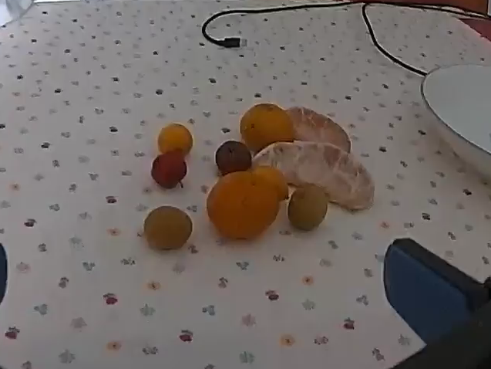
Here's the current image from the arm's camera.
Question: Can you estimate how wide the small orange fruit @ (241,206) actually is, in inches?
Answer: 1.7in

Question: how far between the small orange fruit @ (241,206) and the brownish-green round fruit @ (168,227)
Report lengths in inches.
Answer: 1.7in

